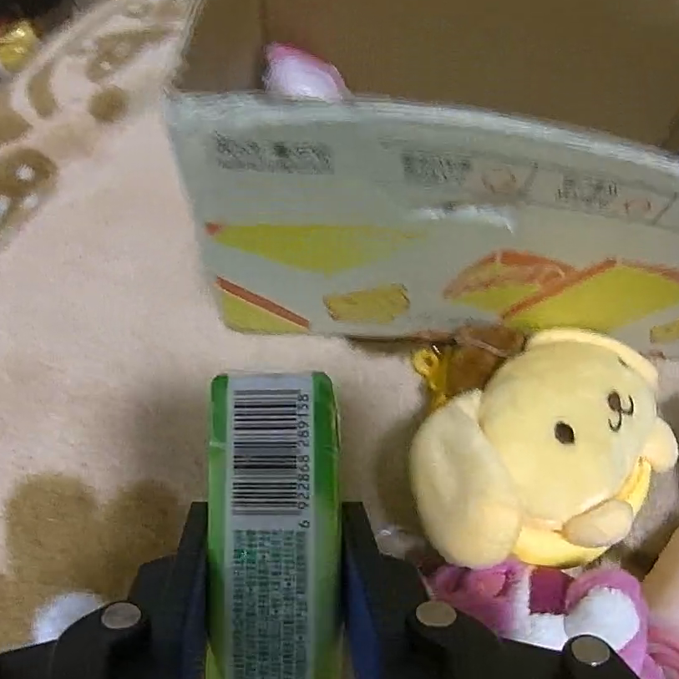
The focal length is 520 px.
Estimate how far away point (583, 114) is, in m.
0.217
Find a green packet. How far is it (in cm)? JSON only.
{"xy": [272, 664], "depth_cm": 9.4}
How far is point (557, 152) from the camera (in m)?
0.090
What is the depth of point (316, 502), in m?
0.103
